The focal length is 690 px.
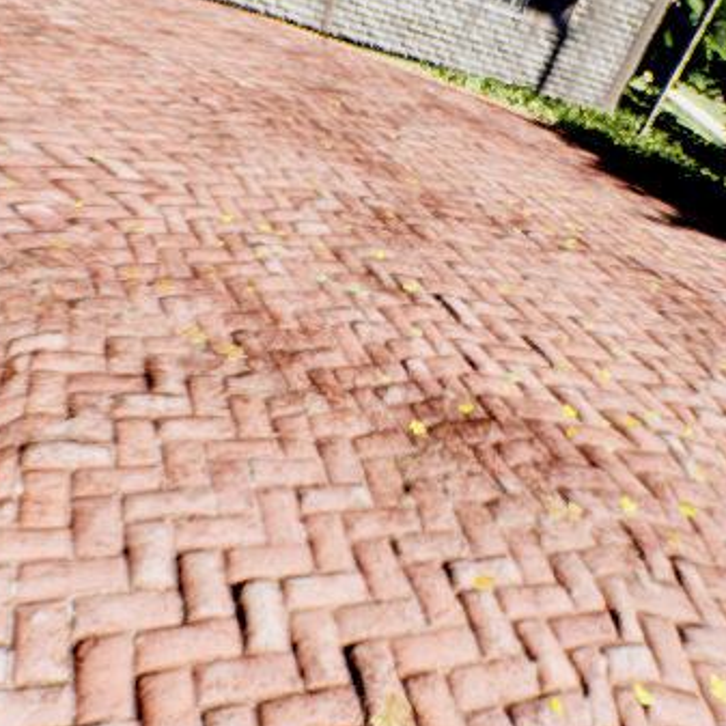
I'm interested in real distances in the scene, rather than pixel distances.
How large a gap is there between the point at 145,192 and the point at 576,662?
3768mm

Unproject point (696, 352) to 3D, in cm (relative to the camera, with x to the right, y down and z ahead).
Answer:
(247, -9, 493)

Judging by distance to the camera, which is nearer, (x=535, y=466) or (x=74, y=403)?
(x=74, y=403)

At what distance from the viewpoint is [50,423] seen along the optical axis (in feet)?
10.0

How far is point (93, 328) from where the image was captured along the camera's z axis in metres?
3.57

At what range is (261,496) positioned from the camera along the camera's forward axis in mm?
3020

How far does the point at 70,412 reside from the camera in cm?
312

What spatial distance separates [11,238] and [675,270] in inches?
206

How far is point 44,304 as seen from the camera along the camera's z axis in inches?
142

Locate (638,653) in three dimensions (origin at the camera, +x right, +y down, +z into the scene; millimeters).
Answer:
(1120, 1146, 2876)

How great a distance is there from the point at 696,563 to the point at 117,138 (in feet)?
15.4

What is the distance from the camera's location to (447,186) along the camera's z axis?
20.1 feet

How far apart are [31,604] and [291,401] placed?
1387 millimetres

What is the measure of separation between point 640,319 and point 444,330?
180cm

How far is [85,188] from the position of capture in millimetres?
4523

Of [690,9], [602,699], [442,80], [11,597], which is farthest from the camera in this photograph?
[690,9]

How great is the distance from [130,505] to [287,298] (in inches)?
65.5

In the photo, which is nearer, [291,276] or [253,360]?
[253,360]

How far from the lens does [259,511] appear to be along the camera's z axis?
2959 millimetres

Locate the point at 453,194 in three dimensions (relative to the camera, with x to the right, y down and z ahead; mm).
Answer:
(826, -1531, 6009)

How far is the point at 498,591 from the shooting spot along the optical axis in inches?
115

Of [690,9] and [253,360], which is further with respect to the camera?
[690,9]

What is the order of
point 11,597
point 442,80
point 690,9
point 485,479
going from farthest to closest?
point 690,9
point 442,80
point 485,479
point 11,597
